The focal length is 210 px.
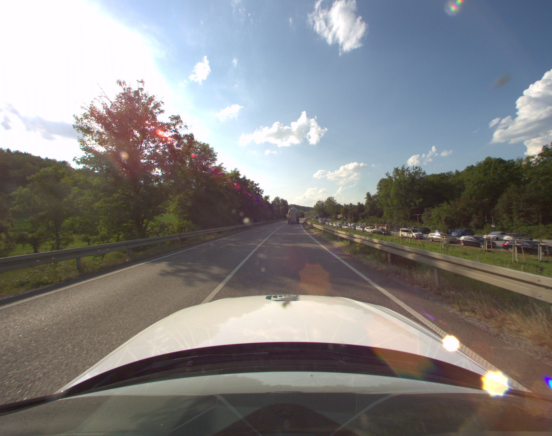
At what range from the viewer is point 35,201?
37969mm

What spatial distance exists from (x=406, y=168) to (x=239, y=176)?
56752 millimetres

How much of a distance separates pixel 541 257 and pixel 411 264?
28.5 metres

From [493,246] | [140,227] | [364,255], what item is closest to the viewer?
[364,255]

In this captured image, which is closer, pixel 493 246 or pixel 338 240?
pixel 338 240

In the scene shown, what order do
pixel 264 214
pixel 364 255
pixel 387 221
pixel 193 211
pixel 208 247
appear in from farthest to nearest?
pixel 387 221 > pixel 264 214 > pixel 193 211 > pixel 208 247 > pixel 364 255

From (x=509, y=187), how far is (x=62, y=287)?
7979 cm

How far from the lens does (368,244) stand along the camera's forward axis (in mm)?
7815

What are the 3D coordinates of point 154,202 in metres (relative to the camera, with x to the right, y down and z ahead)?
(-8.89, -1.02, 14.64)

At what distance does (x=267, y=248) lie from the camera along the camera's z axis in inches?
421

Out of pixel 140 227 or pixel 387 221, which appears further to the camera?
pixel 387 221

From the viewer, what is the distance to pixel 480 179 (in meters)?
49.1

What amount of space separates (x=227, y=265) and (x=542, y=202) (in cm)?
6184

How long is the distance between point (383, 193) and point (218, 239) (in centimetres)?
7233

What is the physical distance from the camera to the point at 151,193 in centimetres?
1547

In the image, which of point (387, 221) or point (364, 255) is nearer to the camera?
point (364, 255)

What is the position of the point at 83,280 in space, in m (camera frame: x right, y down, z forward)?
(-5.09, 1.62, 5.36)

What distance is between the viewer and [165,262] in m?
7.54

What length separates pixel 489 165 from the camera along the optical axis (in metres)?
49.8

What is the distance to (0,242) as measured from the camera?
4000cm

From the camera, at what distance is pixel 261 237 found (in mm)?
16831

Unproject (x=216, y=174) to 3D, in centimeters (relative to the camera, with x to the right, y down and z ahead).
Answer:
(-722, -475, 2356)

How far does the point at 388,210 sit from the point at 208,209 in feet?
220
